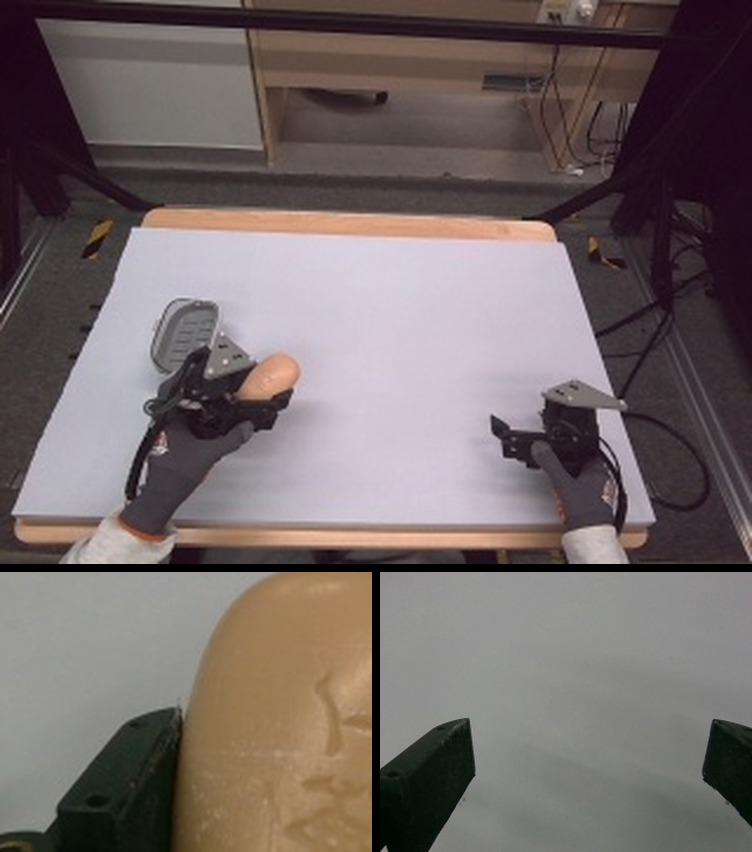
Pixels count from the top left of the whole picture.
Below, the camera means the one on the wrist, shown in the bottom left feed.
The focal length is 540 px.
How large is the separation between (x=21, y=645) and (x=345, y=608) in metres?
0.178

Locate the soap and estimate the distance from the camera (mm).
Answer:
[345, 790], 75 mm

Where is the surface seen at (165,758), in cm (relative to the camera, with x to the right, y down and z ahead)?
(-0.3, 0.7, 8.6)

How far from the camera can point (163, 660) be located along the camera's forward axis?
224 mm

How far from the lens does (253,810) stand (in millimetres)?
78

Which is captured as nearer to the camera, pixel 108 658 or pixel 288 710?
pixel 288 710

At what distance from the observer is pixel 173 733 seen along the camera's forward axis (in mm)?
92

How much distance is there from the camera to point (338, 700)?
0.261 ft

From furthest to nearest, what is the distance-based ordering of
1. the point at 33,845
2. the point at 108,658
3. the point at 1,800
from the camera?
the point at 108,658
the point at 1,800
the point at 33,845

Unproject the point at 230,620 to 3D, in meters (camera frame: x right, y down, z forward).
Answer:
(0.008, -0.016, 0.096)

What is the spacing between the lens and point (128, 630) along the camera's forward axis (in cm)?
23.5

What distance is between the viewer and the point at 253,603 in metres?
0.094

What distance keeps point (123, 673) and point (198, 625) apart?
0.122ft

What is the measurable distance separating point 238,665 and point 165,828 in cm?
2.8

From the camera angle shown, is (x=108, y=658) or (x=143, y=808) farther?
(x=108, y=658)

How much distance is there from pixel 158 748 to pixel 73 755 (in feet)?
0.410

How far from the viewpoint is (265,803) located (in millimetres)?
77

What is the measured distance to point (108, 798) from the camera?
72 mm
